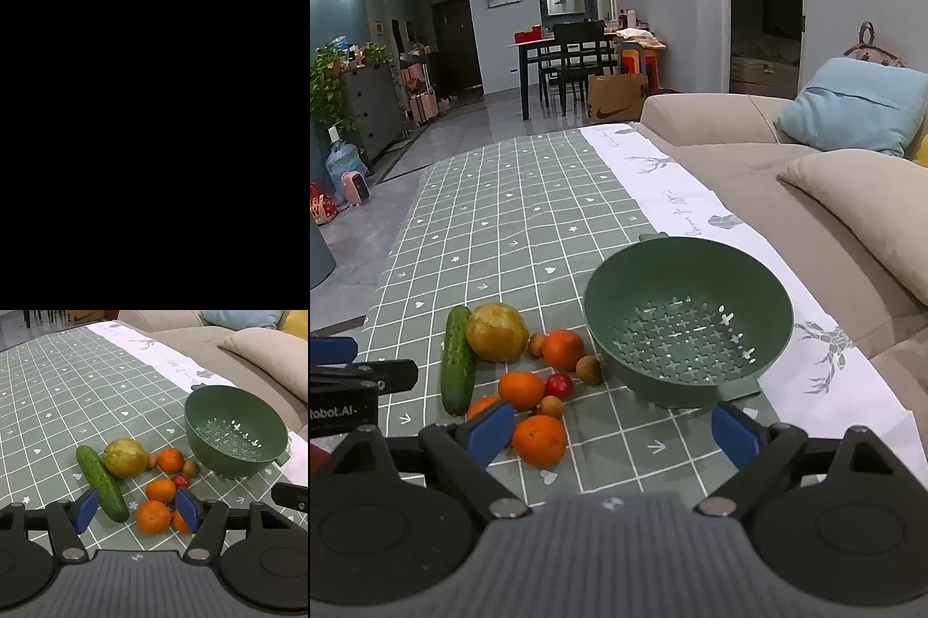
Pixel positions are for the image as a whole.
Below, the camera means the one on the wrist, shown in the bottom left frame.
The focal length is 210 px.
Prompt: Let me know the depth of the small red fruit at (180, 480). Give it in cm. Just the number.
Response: 31

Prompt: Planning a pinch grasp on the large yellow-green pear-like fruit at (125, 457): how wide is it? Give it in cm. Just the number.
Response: 6

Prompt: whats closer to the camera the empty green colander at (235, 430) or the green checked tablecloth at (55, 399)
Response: empty green colander

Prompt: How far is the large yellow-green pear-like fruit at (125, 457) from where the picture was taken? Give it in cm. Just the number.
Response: 30

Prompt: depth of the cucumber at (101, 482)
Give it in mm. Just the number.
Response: 298

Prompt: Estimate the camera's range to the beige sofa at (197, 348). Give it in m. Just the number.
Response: 0.72

